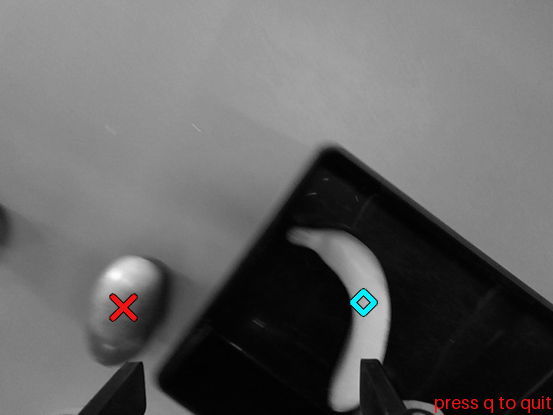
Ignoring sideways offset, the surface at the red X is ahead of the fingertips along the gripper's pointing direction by 18.1 cm.
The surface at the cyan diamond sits 32.7 cm from the camera.
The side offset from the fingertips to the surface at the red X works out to 13.7 cm to the left.
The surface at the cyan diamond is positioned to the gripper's right.
